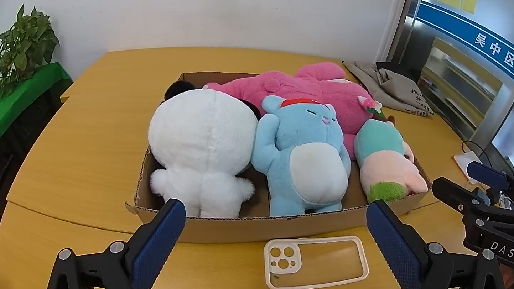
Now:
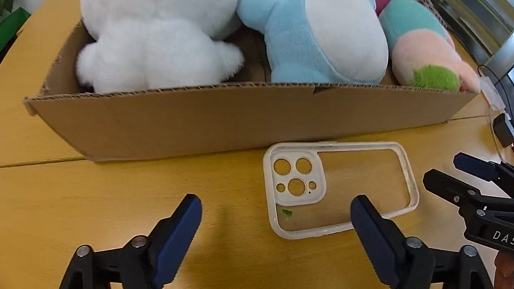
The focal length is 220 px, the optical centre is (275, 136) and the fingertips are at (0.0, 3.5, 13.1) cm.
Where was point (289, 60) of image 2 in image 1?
[279, 195]
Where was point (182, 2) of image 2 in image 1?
[220, 164]
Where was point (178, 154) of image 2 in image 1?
[213, 242]
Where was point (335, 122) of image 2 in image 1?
[308, 229]
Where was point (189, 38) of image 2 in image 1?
[224, 184]
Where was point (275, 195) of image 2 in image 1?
[269, 267]
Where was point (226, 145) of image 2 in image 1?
[241, 239]
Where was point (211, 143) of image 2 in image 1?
[234, 239]
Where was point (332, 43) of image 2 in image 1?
[304, 186]
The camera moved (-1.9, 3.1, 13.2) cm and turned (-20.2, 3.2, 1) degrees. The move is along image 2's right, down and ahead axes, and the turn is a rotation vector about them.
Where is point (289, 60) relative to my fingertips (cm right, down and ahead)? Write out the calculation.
Match in image 1: (279, 195)
Lens distortion: too large to triangulate
Estimated depth: about 14.9 cm
Right of the camera: about 1.0 cm
Down from the camera: about -5.4 cm
From the fingertips = (right, down, depth) - fingertips = (1.0, -5.4, 14.9) - (0.0, 3.5, 13.1) = (1.0, -8.9, 1.8) cm
Between the fingers? no
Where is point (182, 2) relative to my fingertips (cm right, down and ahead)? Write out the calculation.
Match in image 1: (220, 164)
Lens distortion: too large to triangulate
Estimated depth: about 11.1 cm
Right of the camera: about -5.9 cm
Down from the camera: about -8.5 cm
From the fingertips = (right, down, depth) - fingertips = (-5.9, -8.5, 11.1) - (0.0, 3.5, 13.1) = (-5.9, -12.0, -2.0) cm
Between the fingers? no
